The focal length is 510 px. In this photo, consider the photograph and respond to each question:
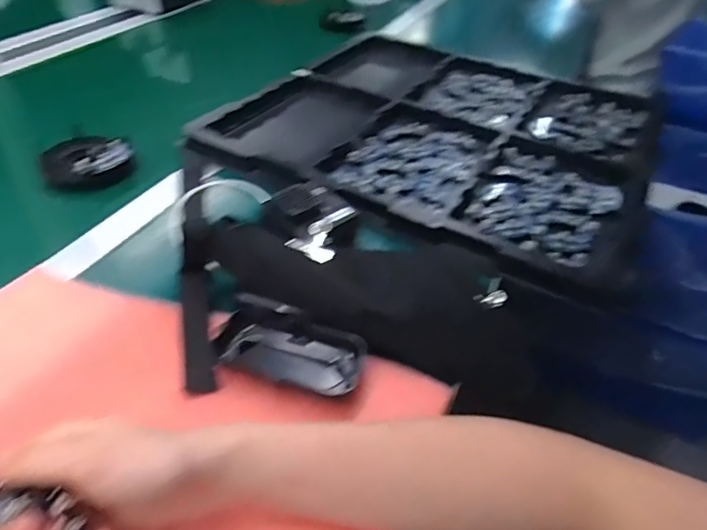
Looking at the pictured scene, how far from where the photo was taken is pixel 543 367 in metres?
1.22

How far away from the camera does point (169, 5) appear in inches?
40.77

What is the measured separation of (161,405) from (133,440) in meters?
0.12

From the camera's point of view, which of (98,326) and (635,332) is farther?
(635,332)

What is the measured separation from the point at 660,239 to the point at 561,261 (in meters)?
0.50

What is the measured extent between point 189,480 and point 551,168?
23.07 inches

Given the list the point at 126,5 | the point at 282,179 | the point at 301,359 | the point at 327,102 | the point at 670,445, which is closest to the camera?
the point at 301,359

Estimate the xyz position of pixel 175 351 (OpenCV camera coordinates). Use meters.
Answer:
(-0.139, 0.067, 0.397)

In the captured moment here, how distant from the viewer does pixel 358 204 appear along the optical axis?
552 millimetres

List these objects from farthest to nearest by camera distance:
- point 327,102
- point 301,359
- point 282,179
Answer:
1. point 327,102
2. point 282,179
3. point 301,359

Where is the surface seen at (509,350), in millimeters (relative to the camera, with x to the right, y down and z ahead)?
(382, 210, 1249)

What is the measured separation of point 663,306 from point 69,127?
110.1 cm

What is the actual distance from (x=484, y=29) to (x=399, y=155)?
3.433 feet

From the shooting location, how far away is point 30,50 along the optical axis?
856mm

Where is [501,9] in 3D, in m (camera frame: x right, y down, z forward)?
(0.405, -0.697, 1.392)

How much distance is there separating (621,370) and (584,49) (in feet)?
2.33

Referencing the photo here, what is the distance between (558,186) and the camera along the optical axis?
2.081ft

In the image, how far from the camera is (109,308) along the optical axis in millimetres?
428

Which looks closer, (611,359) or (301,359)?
(301,359)

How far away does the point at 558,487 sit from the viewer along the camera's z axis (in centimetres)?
30.2

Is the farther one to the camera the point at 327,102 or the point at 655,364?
the point at 655,364

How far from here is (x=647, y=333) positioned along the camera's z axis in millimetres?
981

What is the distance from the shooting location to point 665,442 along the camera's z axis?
1.24 metres
